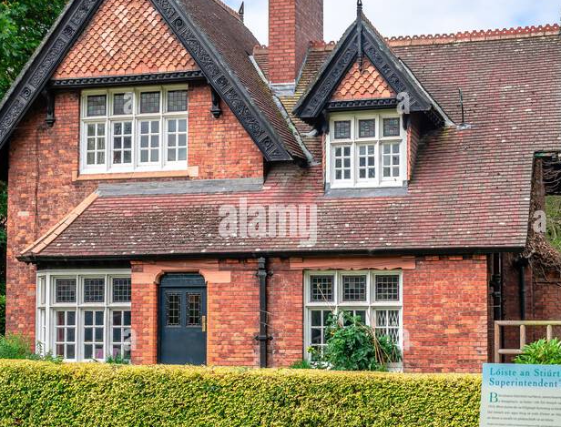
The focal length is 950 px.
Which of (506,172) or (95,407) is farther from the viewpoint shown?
(506,172)

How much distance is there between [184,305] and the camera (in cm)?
1943

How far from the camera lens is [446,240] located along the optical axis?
1770cm

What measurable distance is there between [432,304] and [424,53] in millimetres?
7481

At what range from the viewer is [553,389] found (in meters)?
6.14

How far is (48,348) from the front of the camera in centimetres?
2026

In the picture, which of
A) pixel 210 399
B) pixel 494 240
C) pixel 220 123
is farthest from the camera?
pixel 220 123

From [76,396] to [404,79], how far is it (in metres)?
9.14

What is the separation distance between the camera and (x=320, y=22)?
24617 mm

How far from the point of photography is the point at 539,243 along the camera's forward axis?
22423 millimetres

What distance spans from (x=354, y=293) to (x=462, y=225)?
252 centimetres

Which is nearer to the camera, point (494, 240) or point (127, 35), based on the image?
point (494, 240)

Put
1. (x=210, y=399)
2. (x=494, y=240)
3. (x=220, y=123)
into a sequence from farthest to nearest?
(x=220, y=123), (x=494, y=240), (x=210, y=399)

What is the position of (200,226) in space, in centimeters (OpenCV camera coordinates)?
(-164, 27, 1951)

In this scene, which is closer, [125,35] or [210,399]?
[210,399]

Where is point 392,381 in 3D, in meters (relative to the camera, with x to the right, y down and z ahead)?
(1.55, 2.31, 12.99)

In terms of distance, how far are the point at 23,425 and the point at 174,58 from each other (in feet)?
29.4

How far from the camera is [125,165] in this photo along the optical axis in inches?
831

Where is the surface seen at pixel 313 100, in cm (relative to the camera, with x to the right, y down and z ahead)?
(68, -230, 1954)

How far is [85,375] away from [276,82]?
10.2 meters

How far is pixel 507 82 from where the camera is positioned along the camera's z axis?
70.6 feet

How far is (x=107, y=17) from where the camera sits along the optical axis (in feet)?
69.3

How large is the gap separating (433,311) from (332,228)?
2563 mm
